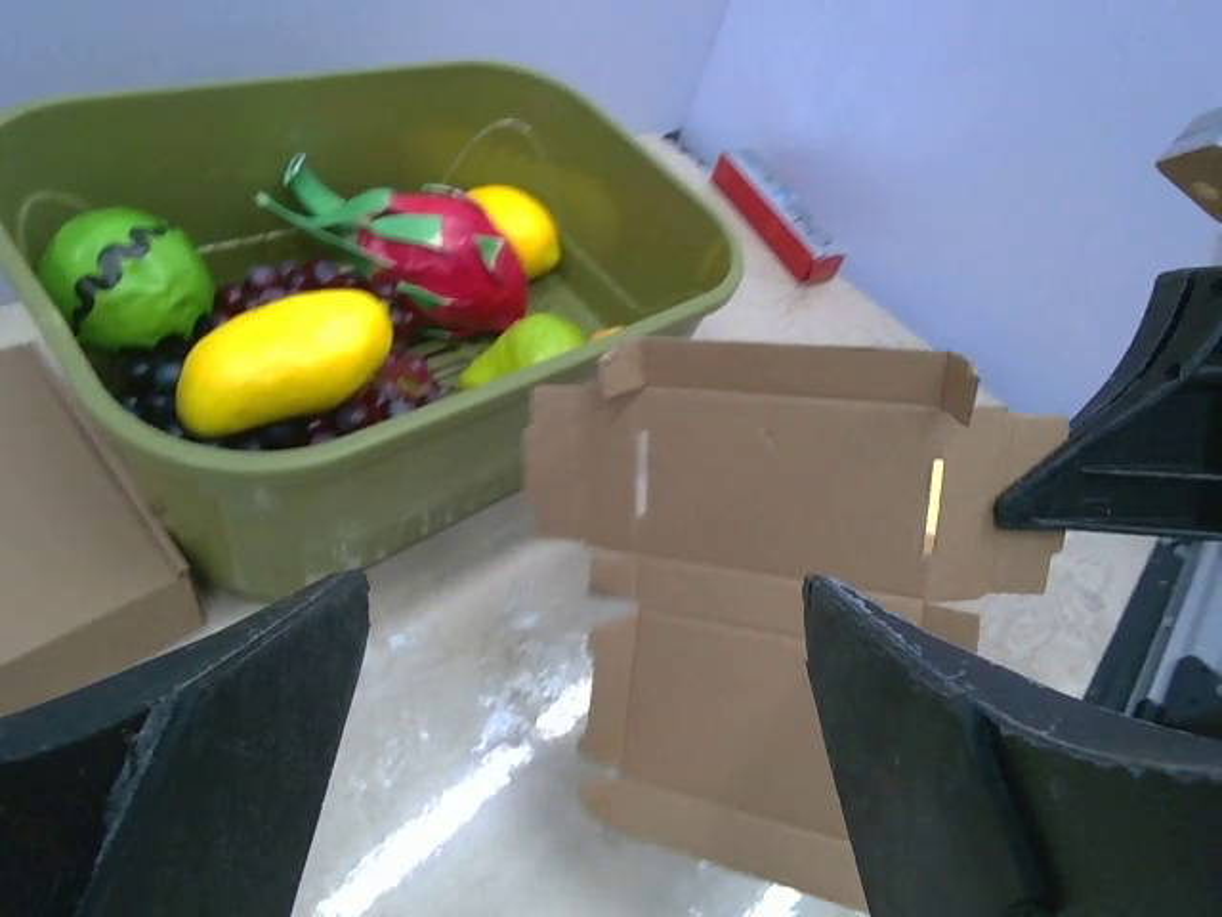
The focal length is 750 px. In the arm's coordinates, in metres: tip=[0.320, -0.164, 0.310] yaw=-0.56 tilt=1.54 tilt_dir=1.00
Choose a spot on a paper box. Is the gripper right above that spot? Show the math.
Paper box: pixel (722, 472)
Where the gripper would land: (449, 883)
Gap right in the picture ≈ 0.078 m
Gap up in the picture ≈ 0.121 m
Picture right, in the arm's axes = (cos(yaw), sin(yaw)) = (cos(-0.56), sin(-0.56)) = (0.847, -0.531)
Picture up, in the arm's axes = (-sin(yaw), cos(yaw)) = (0.531, 0.847)
Move = gap right × picture right + gap up × picture up = 0.078 × (0.847, -0.531) + 0.121 × (0.531, 0.847) = (0.130, 0.061) m
Target = tip + move = (0.320, -0.164) + (0.130, 0.061) = (0.450, -0.103) m
Distance to move = √(0.130² + 0.061²) = 0.144 m
Lined up (within 0.02 m)? 0.144 ≥ 0.02, so no
